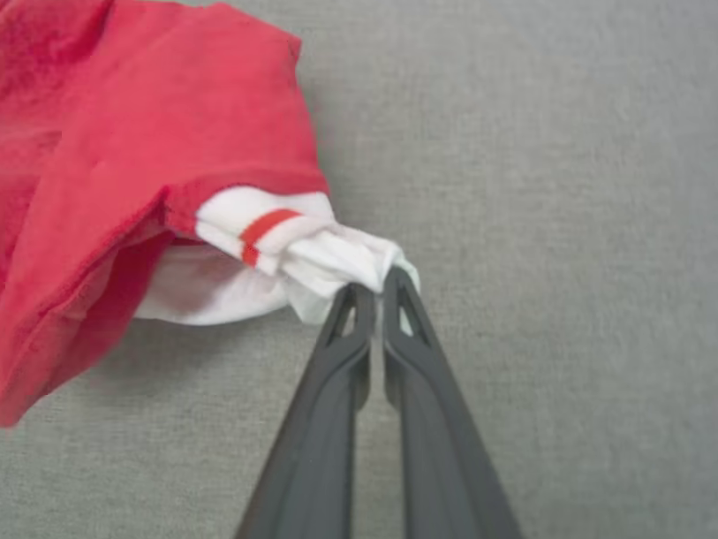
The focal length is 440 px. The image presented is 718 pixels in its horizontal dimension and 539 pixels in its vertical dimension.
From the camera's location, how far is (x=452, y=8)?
0.263 metres

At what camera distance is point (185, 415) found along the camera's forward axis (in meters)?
0.183

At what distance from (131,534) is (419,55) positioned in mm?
274

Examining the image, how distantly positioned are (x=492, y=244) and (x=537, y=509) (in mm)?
112

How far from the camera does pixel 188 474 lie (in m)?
0.178

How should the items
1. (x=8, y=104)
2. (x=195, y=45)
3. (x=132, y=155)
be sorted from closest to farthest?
1. (x=132, y=155)
2. (x=195, y=45)
3. (x=8, y=104)

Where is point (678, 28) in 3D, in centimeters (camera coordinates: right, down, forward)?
(20.3, -15.3, 25.5)

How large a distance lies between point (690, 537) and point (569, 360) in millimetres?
78

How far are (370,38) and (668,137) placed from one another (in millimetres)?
177

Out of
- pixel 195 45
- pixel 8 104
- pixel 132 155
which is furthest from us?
pixel 8 104

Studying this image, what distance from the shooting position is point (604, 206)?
20.7cm

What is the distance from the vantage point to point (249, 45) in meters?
0.190

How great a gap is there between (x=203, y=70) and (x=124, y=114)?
37 millimetres

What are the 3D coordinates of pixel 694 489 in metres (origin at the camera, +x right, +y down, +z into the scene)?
(0.133, 0.087, 0.164)

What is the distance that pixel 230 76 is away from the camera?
0.179m

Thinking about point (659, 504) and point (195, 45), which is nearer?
point (659, 504)

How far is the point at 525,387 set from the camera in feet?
0.591

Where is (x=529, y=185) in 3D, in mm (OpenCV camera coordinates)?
(86, -42, 212)

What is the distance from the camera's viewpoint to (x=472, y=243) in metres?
0.201

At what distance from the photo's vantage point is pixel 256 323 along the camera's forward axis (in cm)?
19.2

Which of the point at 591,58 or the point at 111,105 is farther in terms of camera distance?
the point at 591,58

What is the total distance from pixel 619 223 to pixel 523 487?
0.129 meters

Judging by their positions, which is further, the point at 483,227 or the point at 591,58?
the point at 591,58
